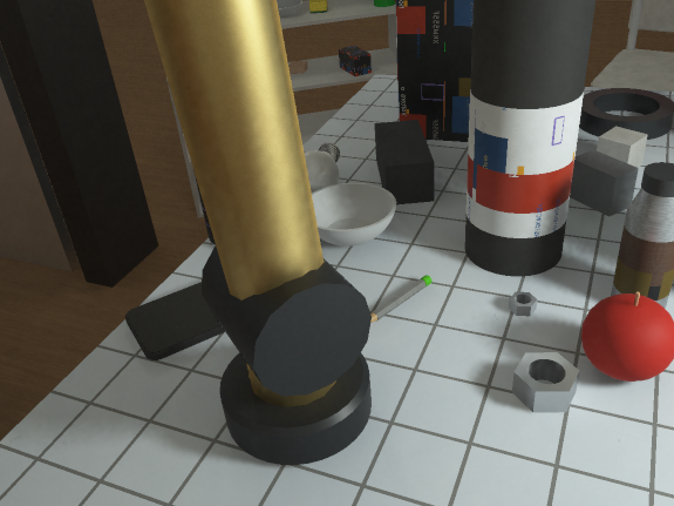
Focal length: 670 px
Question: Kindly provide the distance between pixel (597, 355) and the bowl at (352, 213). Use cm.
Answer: 30.4 cm.

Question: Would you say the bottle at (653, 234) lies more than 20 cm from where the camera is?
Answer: Yes.

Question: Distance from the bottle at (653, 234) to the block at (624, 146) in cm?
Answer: 24.8 cm.

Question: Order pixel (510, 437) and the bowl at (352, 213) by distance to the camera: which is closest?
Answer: Pixel (510, 437).

